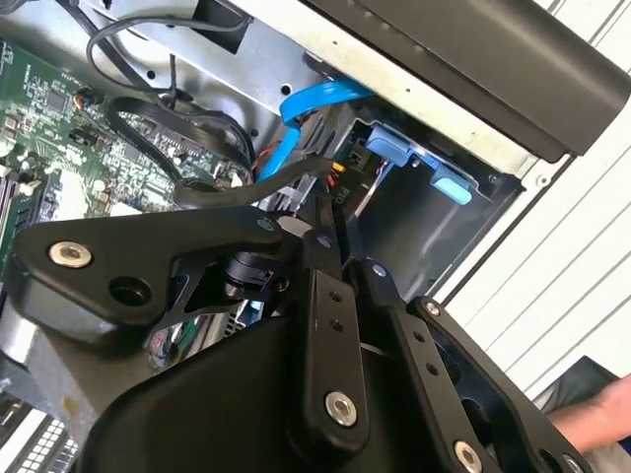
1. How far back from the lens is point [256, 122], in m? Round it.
I'd say 0.29 metres.
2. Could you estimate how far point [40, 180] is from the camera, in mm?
296 millimetres from the camera.
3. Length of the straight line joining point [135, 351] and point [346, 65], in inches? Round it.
It comes to 4 inches.
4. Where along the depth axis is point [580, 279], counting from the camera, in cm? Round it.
The depth is 35 centimetres.
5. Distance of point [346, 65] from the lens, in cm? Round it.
Roughly 12 centimetres.
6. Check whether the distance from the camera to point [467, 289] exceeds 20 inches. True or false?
false
